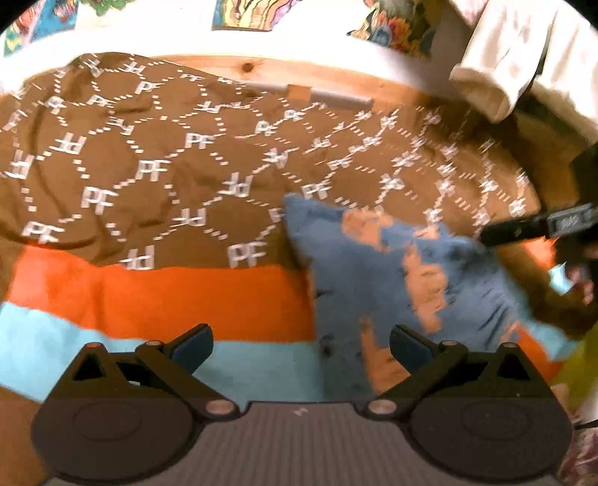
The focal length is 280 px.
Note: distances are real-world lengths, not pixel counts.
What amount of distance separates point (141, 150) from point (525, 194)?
1.924ft

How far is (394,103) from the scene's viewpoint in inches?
20.72

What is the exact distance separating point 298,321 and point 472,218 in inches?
12.43

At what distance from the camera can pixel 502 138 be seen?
0.44 m

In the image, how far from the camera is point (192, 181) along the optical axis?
27.5cm

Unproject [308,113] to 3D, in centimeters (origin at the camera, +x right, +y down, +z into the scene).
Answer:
(1.4, -26.7, 45.7)

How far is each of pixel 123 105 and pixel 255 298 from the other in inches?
11.61

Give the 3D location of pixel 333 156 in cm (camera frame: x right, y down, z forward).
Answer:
(4.8, -15.2, 38.9)

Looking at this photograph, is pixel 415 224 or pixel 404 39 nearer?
pixel 415 224

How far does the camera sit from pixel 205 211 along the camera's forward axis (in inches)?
10.79

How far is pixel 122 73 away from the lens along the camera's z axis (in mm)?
269

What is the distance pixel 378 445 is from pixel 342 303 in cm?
15.7

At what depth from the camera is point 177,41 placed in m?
0.39

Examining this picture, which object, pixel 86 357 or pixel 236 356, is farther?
pixel 236 356

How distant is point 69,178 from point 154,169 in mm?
94

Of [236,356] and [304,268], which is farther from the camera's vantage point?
[304,268]

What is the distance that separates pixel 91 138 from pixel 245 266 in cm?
21.2

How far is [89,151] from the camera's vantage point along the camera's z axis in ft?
0.65

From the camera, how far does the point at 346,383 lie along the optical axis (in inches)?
6.59

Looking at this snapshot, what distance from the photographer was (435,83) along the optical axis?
0.57m

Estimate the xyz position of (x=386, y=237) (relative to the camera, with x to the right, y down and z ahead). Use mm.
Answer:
(83, -21, 263)

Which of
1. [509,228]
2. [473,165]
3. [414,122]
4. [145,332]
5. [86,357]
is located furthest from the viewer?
[414,122]

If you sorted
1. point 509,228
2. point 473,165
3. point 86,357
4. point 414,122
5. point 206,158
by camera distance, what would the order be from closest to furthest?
point 86,357 → point 509,228 → point 206,158 → point 473,165 → point 414,122
